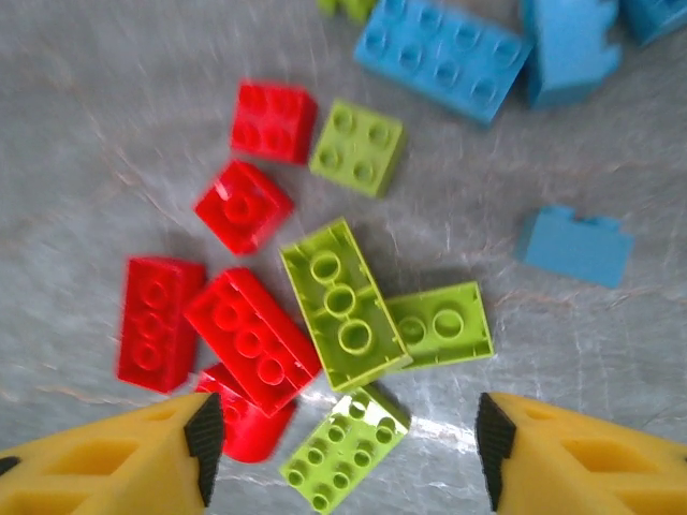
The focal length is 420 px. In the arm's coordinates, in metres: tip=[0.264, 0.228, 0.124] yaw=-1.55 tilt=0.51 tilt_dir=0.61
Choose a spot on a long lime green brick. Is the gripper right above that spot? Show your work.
Long lime green brick: pixel (341, 304)
Spot straight below the gripper: (401, 341)
Offset right in the image ≈ -0.027 m
Offset up in the image ≈ 0.011 m
Image right, in the arm's axes = (cos(yaw), sin(yaw)) = (cos(-1.55), sin(-1.55)) = (0.021, -1.000)
Image up, in the arm's axes = (-sin(yaw), cos(yaw)) = (1.000, 0.021)
Move = offset right × image right + offset up × image up = -0.027 × (0.021, -1.000) + 0.011 × (1.000, 0.021) = (0.010, 0.027) m
Goal = tip + move = (0.264, 0.228) + (0.010, 0.027) = (0.274, 0.255) m
Length of the move = √(0.010² + 0.027²) = 0.029 m
Lined up (within 0.02 m)? 0.029 ≥ 0.02, so no
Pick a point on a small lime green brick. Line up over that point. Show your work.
Small lime green brick: pixel (344, 435)
Spot straight below the gripper: (401, 341)
Offset right in the image ≈ -0.031 m
Offset up in the image ≈ -0.052 m
Image right, in the arm's axes = (cos(yaw), sin(yaw)) = (cos(-1.55), sin(-1.55)) = (0.021, -1.000)
Image up, in the arm's axes = (-sin(yaw), cos(yaw)) = (1.000, 0.021)
Move = offset right × image right + offset up × image up = -0.031 × (0.021, -1.000) + (-0.052) × (1.000, 0.021) = (-0.053, 0.030) m
Goal = tip + move = (0.264, 0.228) + (-0.053, 0.030) = (0.211, 0.258) m
Length of the move = √((-0.053)² + 0.030²) = 0.061 m
Lined up already (within 0.02 m)? 0.061 ≥ 0.02, so no
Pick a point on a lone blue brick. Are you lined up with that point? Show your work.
Lone blue brick: pixel (573, 246)
Spot straight below the gripper: (401, 341)
Offset right in the image ≈ 0.060 m
Offset up in the image ≈ 0.036 m
Image right, in the arm's axes = (cos(yaw), sin(yaw)) = (cos(-1.55), sin(-1.55)) = (0.021, -1.000)
Image up, in the arm's axes = (-sin(yaw), cos(yaw)) = (1.000, 0.021)
Move = offset right × image right + offset up × image up = 0.060 × (0.021, -1.000) + 0.036 × (1.000, 0.021) = (0.037, -0.059) m
Goal = tip + move = (0.264, 0.228) + (0.037, -0.059) = (0.301, 0.169) m
Length of the move = √(0.037² + (-0.059)²) = 0.070 m
Lined up (within 0.02 m)? 0.070 ≥ 0.02, so no
